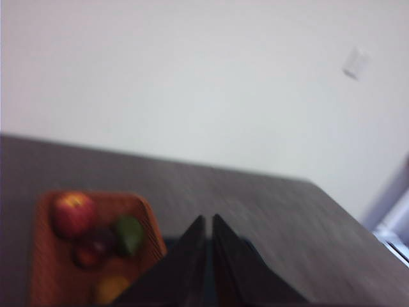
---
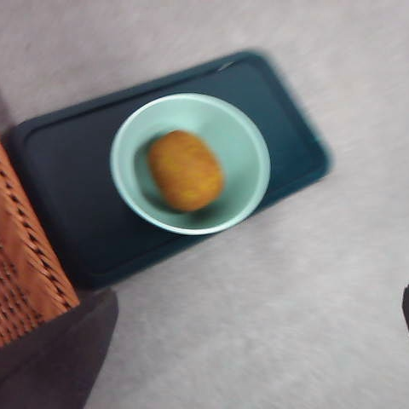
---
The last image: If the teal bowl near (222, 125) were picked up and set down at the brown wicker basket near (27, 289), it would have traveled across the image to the left.
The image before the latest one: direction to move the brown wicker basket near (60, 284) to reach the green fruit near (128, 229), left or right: right
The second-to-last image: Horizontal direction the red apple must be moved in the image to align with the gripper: right.
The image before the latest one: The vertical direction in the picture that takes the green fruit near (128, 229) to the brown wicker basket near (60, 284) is down.
